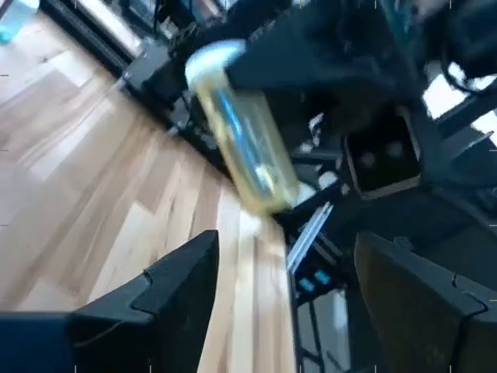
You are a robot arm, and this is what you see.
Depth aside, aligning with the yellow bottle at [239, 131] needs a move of 2 cm left and 3 cm up.
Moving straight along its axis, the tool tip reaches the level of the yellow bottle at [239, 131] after 4 cm.
